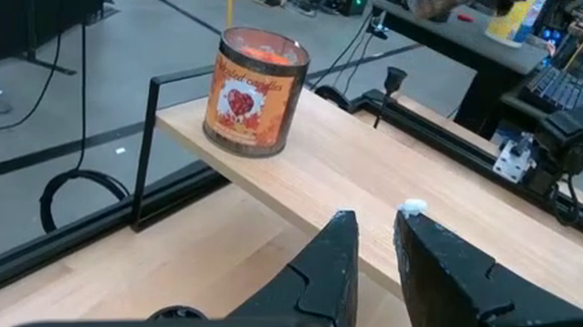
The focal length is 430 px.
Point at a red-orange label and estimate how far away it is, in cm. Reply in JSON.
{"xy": [248, 97], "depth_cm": 34.3}
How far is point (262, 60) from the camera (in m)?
0.328
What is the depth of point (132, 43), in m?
2.701
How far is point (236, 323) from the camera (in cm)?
3.6
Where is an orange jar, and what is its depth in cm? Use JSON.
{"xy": [264, 60], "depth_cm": 32.9}
